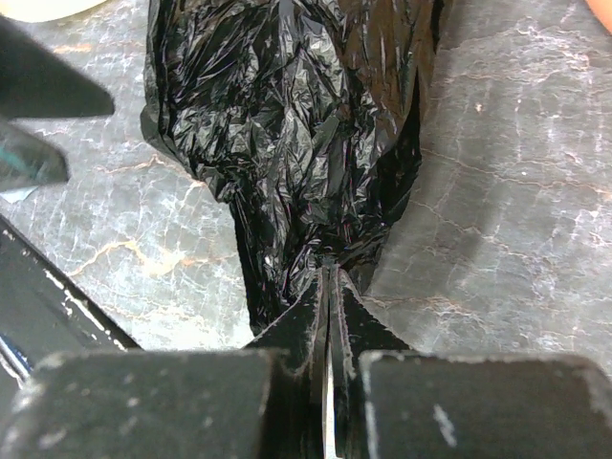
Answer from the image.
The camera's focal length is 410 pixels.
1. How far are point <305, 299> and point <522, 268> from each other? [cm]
13.1 cm
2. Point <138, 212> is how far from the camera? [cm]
30.8 cm
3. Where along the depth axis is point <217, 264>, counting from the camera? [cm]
26.7 cm
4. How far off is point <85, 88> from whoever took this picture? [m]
0.224 m
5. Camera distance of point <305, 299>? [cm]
11.1 cm
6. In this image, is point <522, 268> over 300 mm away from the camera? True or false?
false
